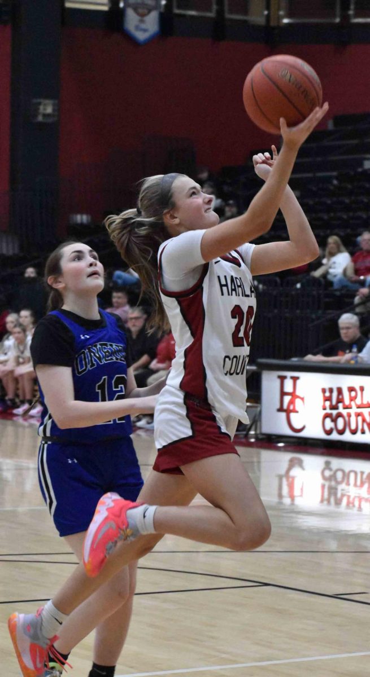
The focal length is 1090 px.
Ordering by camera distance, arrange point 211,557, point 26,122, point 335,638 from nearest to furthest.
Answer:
point 335,638, point 211,557, point 26,122

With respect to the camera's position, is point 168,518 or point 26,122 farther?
point 26,122

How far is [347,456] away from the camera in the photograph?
10375mm

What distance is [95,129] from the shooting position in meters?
21.0

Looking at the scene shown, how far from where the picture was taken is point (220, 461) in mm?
3252

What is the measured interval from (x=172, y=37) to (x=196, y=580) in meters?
17.7

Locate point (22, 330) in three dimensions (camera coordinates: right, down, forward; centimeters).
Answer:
(-215, -11, 1441)

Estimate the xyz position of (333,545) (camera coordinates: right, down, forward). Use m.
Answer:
(0.84, 1.19, 6.20)

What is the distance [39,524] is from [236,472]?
385 cm

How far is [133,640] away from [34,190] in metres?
15.7

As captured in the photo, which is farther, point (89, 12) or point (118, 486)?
point (89, 12)

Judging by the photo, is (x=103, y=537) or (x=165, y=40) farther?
(x=165, y=40)

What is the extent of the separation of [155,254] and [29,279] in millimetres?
13173

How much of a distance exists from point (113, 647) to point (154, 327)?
1086 millimetres

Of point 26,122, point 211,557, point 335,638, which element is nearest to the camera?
point 335,638

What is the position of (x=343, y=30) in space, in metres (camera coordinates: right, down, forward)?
(3.17, -6.16, 21.72)

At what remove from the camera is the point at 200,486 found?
3.28 metres

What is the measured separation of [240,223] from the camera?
3125 millimetres

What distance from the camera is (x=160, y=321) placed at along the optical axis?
3730mm

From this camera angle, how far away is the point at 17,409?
14.5m

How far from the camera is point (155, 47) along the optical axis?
70.1ft

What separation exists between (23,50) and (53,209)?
2.91m

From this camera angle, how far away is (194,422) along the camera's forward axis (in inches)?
130
